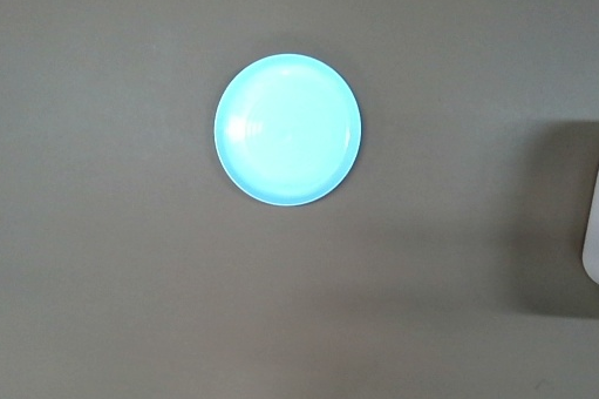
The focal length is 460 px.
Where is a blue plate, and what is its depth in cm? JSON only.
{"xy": [288, 129], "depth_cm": 58.3}
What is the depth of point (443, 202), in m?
0.600
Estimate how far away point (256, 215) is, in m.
0.615
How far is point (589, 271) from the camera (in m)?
0.585
